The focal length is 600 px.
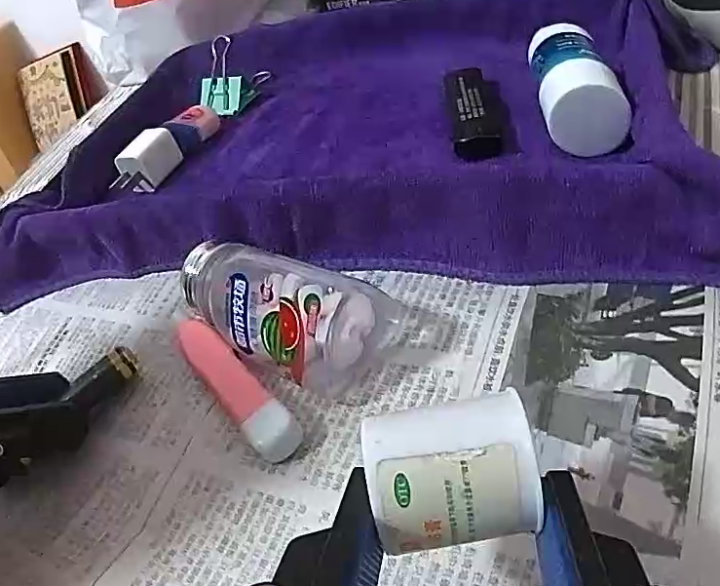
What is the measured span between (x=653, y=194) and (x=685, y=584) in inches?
4.62

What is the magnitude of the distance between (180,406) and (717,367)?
184 mm

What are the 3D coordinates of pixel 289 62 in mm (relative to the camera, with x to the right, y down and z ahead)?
(-53, -160, 396)

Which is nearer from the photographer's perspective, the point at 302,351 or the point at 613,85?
the point at 302,351

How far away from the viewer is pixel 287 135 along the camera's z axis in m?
0.327

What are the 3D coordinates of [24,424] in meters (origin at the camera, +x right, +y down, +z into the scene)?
(-0.125, 0.045, 0.193)

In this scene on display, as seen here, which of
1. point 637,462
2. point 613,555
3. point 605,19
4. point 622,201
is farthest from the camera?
point 605,19

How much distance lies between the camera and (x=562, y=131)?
23.1cm

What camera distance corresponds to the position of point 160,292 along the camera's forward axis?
27.0cm

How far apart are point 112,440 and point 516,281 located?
16.2cm

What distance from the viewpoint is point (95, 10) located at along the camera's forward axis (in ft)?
1.584

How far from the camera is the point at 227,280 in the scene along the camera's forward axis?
20.4 cm

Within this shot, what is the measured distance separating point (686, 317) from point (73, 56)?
0.889 metres

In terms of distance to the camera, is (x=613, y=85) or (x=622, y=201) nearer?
(x=622, y=201)

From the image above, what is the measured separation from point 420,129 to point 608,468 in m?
0.197

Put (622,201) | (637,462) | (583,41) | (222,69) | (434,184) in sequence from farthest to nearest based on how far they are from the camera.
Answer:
(222,69), (583,41), (434,184), (622,201), (637,462)

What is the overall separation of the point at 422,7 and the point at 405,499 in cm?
33.3

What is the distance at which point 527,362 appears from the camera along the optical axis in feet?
0.592

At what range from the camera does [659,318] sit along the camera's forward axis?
173 millimetres

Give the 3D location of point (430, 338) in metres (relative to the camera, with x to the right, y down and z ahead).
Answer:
(0.023, 0.015, 0.200)

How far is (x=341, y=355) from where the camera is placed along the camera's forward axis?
187 millimetres

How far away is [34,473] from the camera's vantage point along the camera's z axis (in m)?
0.211

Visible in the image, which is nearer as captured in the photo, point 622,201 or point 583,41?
point 622,201
